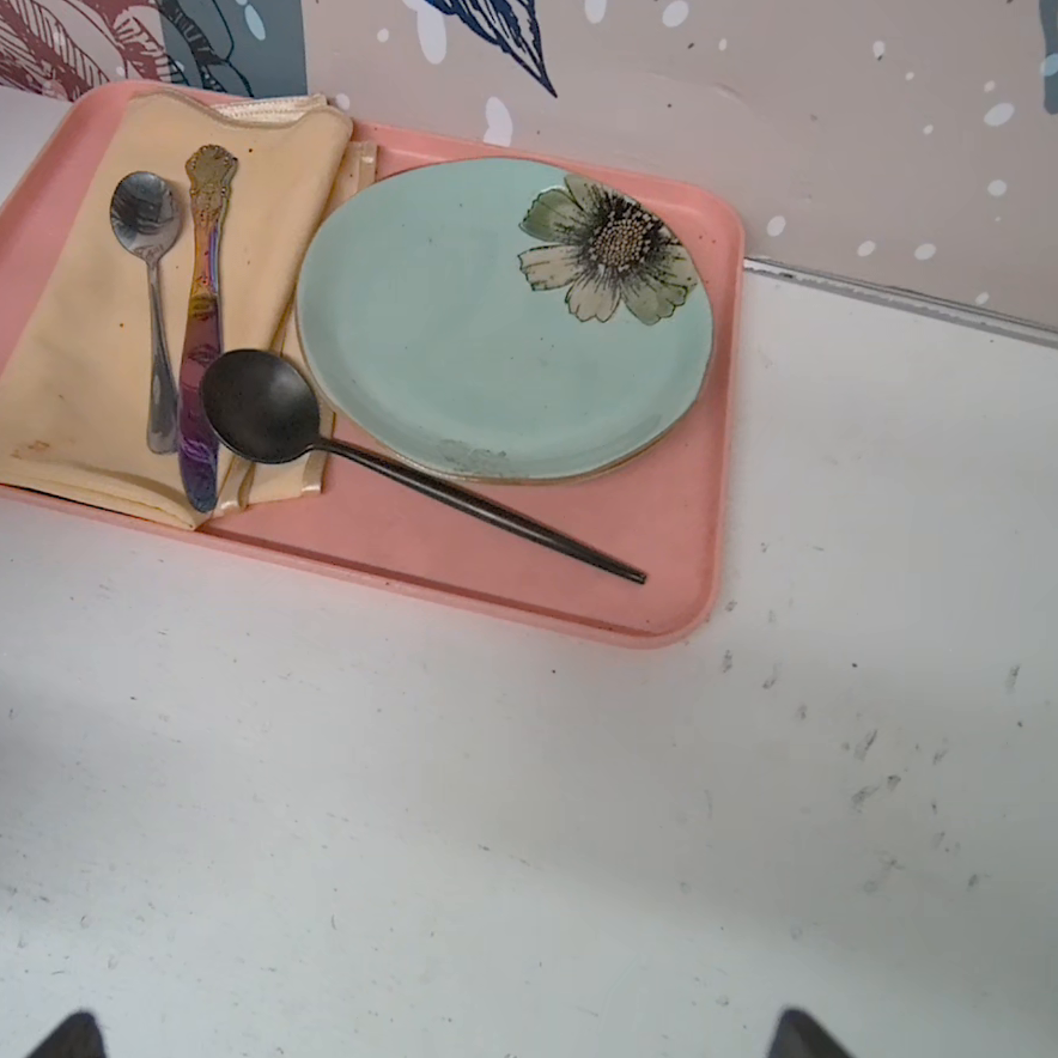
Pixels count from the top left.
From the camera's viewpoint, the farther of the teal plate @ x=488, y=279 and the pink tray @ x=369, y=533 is the teal plate.
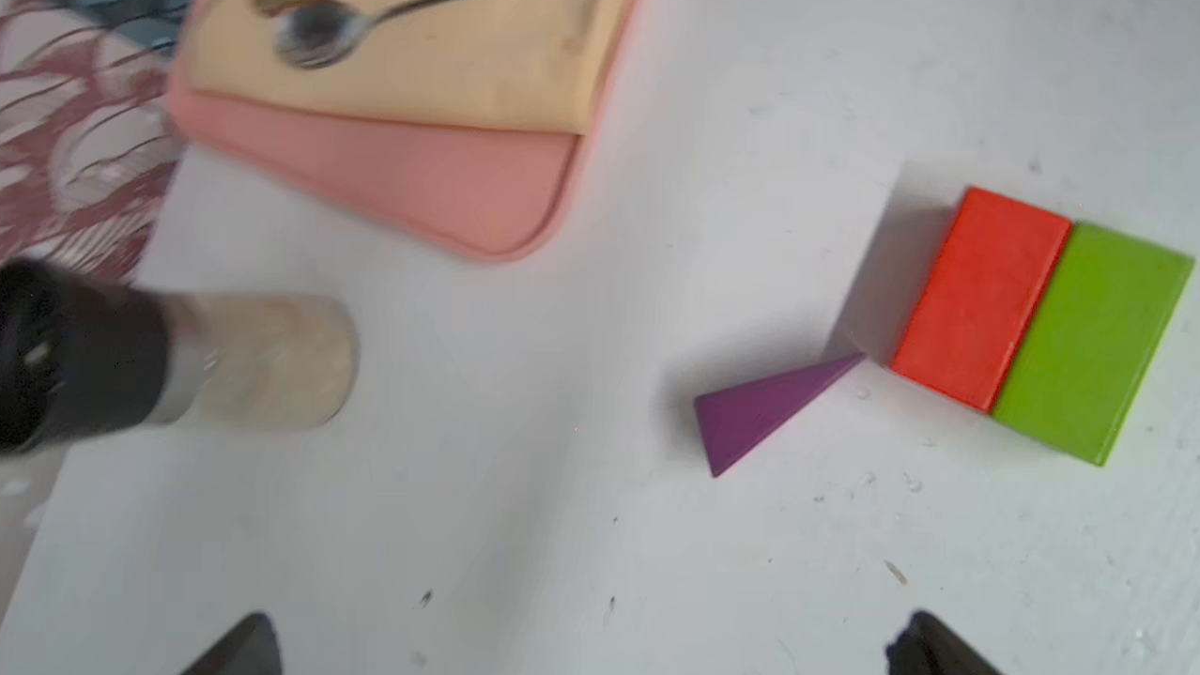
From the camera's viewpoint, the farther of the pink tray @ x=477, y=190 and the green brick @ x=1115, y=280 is the pink tray.
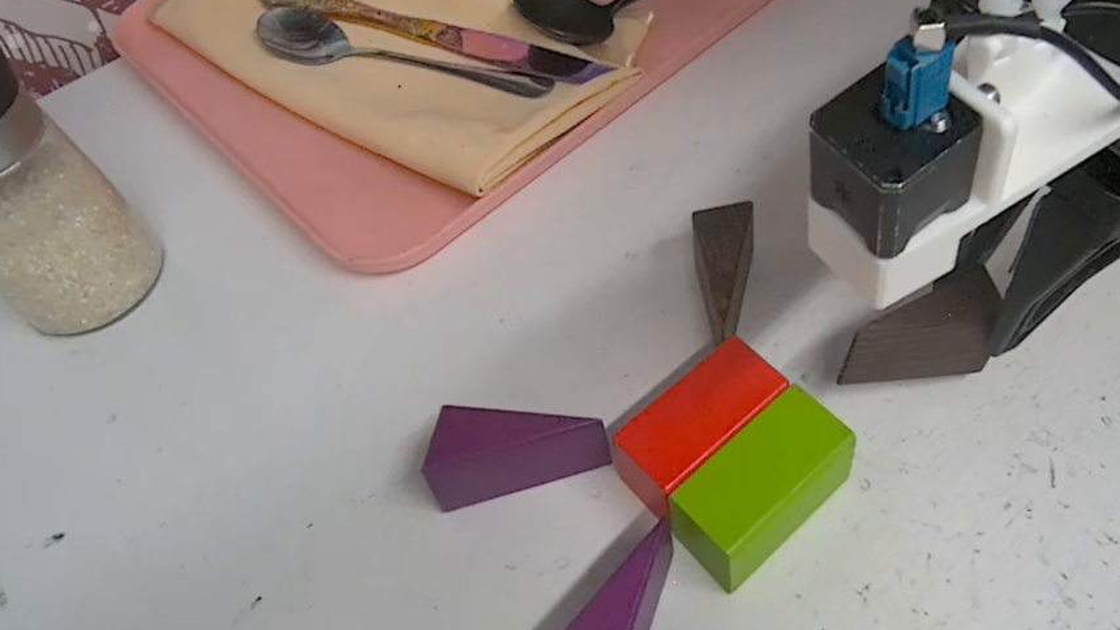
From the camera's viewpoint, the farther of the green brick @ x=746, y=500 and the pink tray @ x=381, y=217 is the pink tray.
